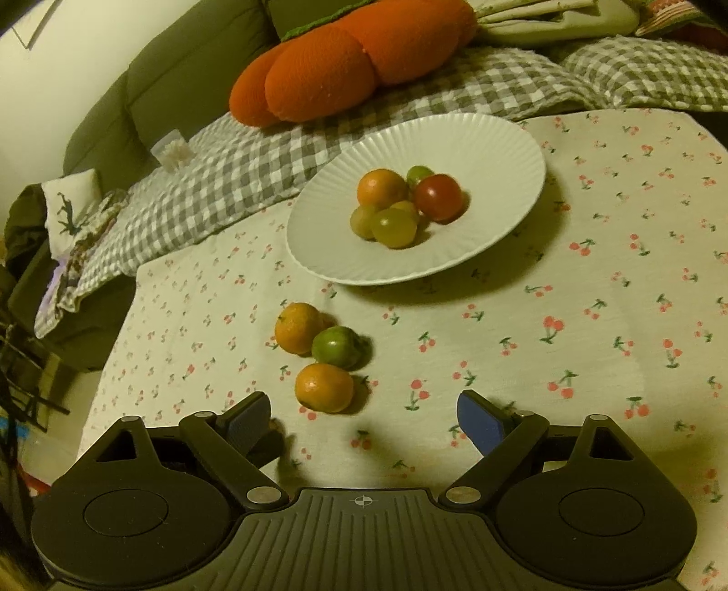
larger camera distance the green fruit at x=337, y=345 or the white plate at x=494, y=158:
white plate
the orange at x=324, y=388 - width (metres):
0.04
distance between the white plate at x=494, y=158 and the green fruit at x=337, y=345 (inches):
7
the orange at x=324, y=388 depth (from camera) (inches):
7
